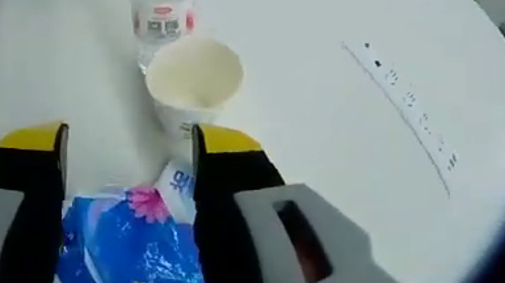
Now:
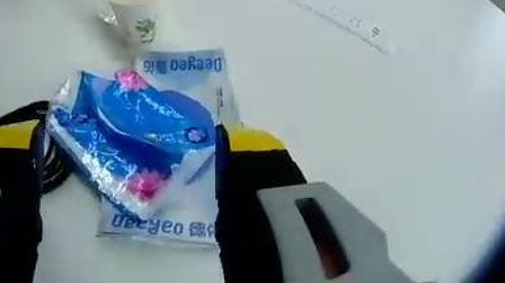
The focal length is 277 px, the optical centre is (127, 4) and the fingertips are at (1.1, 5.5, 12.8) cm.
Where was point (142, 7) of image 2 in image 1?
[193, 112]
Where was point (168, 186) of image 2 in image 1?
out of view
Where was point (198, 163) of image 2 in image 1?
out of view
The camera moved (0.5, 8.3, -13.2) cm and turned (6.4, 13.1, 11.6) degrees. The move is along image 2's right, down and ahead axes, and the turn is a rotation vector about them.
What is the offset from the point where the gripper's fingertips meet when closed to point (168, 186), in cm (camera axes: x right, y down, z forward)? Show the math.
In image 1: out of view, so can't triangulate
Estimated depth: about 18.5 cm
Right of the camera: about 3.3 cm
Down from the camera: about 14.6 cm
Offset = (right, down, depth) - fingertips = (3.3, 14.6, 18.5) - (1.1, 5.5, 12.8) = (2.2, 9.1, 5.7) cm
Would closing now pinch that exact spot? no
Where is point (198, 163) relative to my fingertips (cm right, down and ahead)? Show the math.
In image 1: out of view, so can't triangulate
Estimated depth: about 18.9 cm
Right of the camera: about 5.7 cm
Down from the camera: about 12.6 cm
Offset = (right, down, depth) - fingertips = (5.7, 12.6, 18.9) - (1.1, 5.5, 12.8) = (4.6, 7.1, 6.1) cm
Would closing now pinch that exact spot? no
